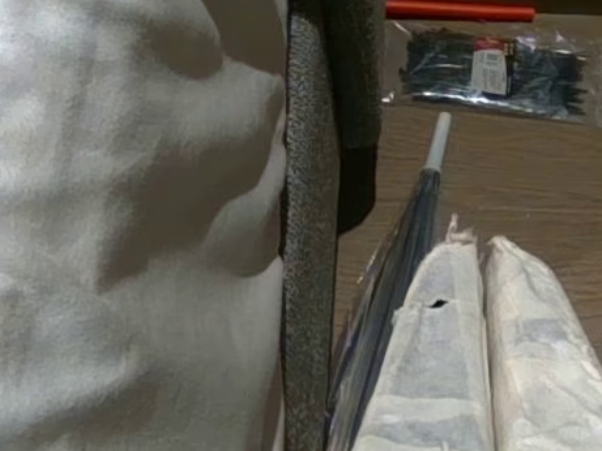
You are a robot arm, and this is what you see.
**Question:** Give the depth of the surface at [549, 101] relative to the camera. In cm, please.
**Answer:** roughly 82.3 centimetres

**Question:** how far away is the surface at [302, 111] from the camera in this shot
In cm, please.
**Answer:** roughly 47.7 centimetres

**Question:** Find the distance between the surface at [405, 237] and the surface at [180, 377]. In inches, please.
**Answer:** roughly 20.8 inches

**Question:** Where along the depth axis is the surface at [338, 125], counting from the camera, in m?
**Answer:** roughly 0.653 metres

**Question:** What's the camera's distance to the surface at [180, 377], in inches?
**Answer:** roughly 9.0 inches

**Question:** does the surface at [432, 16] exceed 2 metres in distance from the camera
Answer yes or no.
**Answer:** no

